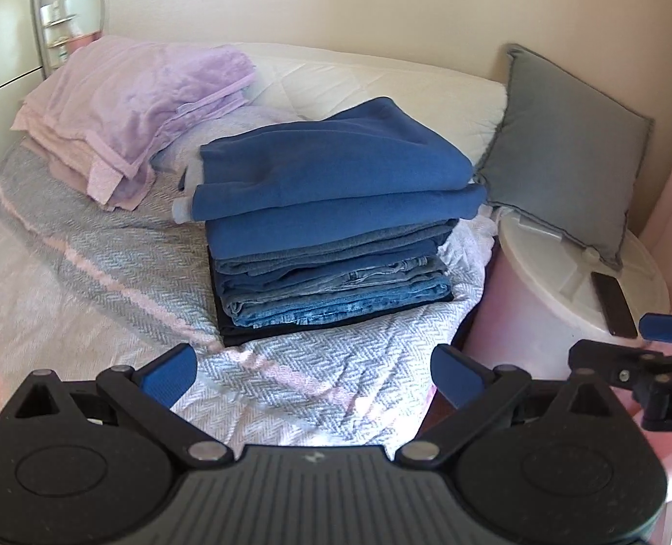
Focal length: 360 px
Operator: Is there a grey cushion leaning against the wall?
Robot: Yes, there is.
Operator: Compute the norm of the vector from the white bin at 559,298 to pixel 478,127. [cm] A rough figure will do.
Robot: roughly 39 cm
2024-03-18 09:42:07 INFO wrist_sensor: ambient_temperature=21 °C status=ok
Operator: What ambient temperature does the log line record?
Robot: 21 °C
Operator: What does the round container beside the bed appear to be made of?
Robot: Plastic
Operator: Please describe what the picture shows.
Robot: A stack of folded blue and dark garments rests on a bed with a patterned cover, beside a lidded round container holding a grey cushion and a phone, with black gripper parts in the foreground.
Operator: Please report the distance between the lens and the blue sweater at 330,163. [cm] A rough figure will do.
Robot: 35 cm from the camera.
